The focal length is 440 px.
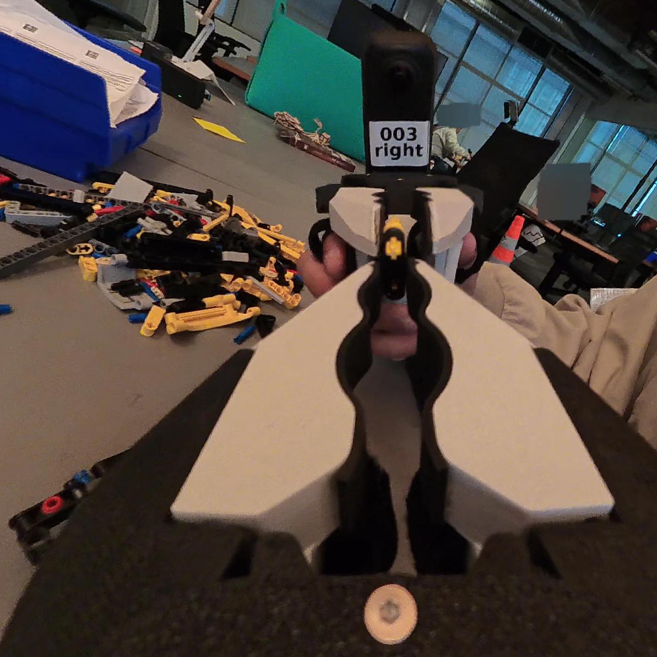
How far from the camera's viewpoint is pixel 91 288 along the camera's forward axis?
0.328 m

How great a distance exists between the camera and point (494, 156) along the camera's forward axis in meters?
1.328

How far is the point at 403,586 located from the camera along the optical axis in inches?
2.09

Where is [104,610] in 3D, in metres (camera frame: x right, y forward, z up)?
(-0.025, 0.061, -0.033)

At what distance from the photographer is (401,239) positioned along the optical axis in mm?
136

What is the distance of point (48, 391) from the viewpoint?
0.814 feet

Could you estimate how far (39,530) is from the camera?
0.569ft

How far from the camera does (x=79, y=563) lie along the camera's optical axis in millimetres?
66

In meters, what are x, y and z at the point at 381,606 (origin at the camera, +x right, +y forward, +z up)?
(0.007, 0.053, -0.032)

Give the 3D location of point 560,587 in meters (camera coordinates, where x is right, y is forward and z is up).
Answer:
(0.028, 0.050, -0.030)

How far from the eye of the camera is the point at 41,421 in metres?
0.233

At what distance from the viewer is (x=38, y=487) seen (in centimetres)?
20.7
